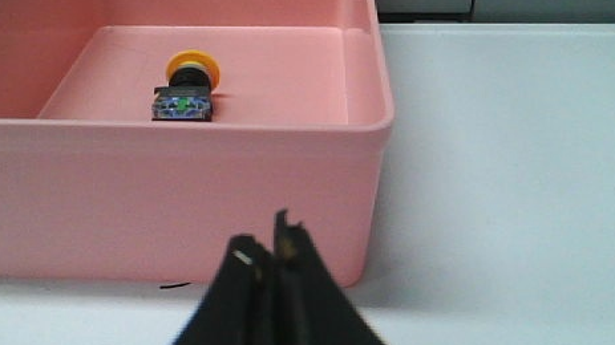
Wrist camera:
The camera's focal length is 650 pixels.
The button or the pink bin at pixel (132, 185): which one is nearer the fingertips?
The pink bin

